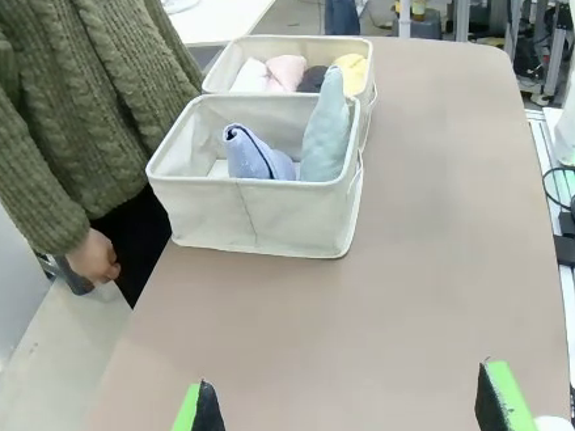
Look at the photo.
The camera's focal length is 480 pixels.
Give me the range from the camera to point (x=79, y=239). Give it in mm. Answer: 640 millimetres.
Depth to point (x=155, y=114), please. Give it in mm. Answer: 752 millimetres.
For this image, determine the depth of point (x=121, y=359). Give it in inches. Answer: 23.3 inches.
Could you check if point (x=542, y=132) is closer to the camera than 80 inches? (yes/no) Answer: Yes.
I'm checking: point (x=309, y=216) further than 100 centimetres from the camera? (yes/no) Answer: No.
